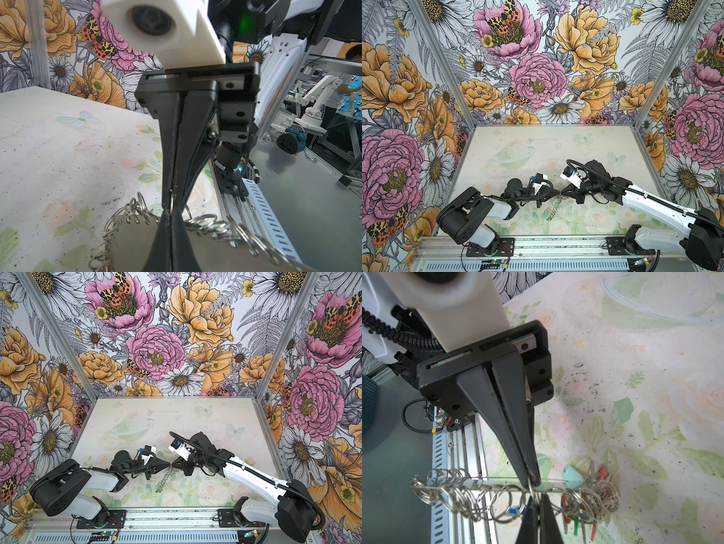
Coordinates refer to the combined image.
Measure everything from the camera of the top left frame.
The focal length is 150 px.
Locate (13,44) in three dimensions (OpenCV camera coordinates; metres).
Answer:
(-0.606, -0.308, 0.502)

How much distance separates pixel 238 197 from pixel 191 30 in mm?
378

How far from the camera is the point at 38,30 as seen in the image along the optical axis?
0.554 metres

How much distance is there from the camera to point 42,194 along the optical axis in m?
0.243

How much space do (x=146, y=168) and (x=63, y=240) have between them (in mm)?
192

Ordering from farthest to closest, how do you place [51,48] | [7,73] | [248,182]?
[51,48] > [7,73] > [248,182]

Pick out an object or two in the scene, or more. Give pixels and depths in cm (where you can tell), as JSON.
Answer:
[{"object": "flat grey metal keyring", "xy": [134, 249]}, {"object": "grey metal tabletop", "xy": [300, 188], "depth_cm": 48.3}]

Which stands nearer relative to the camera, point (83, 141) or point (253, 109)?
point (253, 109)

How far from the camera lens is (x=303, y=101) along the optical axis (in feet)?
3.537

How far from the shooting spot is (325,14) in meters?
0.308

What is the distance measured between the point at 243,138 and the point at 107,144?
0.365 m

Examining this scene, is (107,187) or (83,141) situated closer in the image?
(107,187)

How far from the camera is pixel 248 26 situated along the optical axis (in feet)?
0.582

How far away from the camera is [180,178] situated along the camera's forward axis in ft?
0.336

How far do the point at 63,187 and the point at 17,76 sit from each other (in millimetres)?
589

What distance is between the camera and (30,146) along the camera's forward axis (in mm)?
318

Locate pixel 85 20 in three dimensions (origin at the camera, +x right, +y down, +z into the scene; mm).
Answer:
(-373, -421, 556)

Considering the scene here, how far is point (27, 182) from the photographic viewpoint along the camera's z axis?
251mm
